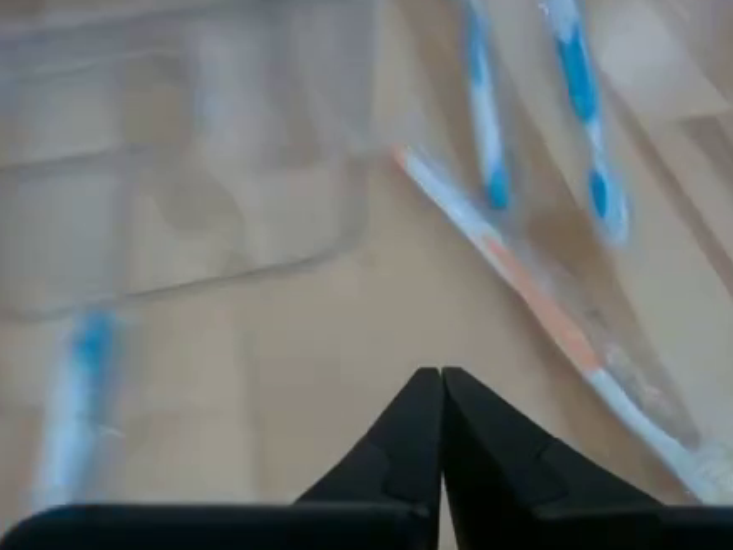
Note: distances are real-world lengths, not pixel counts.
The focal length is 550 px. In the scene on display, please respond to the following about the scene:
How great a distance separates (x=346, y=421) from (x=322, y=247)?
0.067 meters

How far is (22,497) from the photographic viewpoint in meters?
0.163

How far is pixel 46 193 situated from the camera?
229 millimetres

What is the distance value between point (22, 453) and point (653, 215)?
231 millimetres

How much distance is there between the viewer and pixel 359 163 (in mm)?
227

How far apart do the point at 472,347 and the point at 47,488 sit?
0.135 meters

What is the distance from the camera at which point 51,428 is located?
0.571 ft

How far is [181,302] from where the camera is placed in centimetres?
19.6

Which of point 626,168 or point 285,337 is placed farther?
point 626,168

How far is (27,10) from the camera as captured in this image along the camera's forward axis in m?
0.303

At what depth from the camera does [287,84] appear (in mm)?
256

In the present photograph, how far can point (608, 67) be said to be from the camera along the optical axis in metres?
0.250

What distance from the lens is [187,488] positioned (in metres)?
0.161

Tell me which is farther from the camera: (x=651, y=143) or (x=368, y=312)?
(x=651, y=143)

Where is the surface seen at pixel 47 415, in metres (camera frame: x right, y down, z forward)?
(-0.101, 0.045, 0.177)

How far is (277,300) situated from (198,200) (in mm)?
60

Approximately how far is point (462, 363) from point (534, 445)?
4.18 inches

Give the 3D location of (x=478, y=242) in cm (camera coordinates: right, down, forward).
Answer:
(4.2, -1.2, 20.1)

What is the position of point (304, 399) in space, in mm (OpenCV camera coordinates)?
(-20, 40, 173)

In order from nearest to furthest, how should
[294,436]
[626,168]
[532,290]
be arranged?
[294,436] → [532,290] → [626,168]

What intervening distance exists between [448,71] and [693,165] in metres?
0.115

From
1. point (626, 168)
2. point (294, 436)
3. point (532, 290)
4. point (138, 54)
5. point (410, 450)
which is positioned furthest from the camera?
point (138, 54)

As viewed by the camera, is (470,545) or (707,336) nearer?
(470,545)
